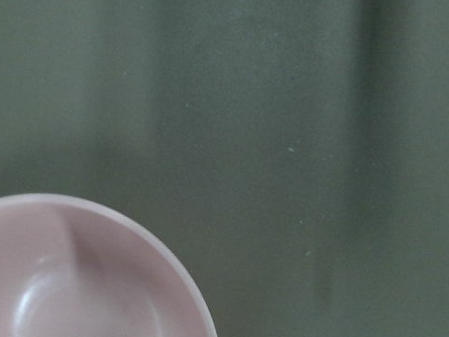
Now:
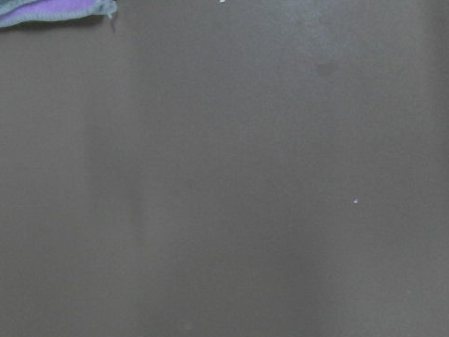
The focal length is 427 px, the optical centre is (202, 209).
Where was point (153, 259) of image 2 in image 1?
out of view
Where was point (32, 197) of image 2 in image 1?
out of view
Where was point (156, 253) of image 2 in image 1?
out of view
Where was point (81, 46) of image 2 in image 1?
out of view
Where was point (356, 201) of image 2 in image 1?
out of view
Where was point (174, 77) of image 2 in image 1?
out of view
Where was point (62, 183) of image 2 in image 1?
out of view
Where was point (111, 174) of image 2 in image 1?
out of view
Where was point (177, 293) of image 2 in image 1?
out of view
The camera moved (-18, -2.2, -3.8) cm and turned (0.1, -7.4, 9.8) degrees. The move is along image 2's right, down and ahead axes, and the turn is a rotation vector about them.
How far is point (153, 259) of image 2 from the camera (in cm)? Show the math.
Same point in image 1: out of view, so can't triangulate
Estimated depth ≈ 28.9 cm
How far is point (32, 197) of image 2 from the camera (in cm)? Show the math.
Same point in image 1: out of view, so can't triangulate
Estimated depth ≈ 30.3 cm
